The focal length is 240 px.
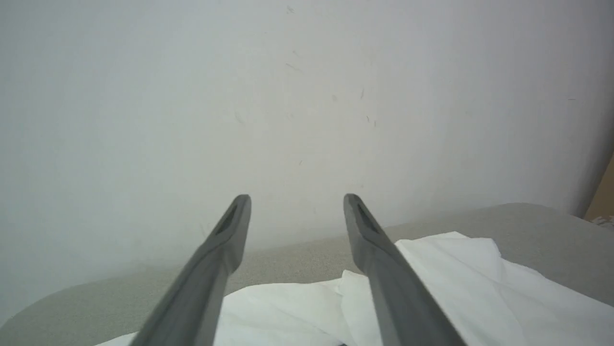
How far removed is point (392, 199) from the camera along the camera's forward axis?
62.7 cm

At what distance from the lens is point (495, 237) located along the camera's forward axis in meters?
0.44

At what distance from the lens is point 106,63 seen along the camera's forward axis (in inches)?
16.00

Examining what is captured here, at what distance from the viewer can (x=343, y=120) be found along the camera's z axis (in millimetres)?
532

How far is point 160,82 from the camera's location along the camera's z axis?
0.43m

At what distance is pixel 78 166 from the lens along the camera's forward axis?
0.45 meters

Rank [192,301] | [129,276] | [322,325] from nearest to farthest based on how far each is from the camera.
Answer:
[192,301] < [322,325] < [129,276]

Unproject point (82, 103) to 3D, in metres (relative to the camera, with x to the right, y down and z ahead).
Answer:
(-0.416, -0.147, 0.418)

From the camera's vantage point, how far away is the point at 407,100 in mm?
546

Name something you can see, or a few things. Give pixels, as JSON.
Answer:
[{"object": "garment", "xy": [460, 269]}]

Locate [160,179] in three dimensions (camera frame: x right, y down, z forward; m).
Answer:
(-0.307, -0.007, 0.491)

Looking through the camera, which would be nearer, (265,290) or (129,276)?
(265,290)

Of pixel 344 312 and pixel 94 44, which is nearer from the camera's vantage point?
pixel 344 312

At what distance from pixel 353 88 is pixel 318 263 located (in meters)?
0.37

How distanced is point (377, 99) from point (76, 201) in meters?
0.68

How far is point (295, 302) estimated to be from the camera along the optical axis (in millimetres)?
301

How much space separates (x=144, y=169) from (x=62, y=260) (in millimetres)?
298

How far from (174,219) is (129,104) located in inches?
9.93
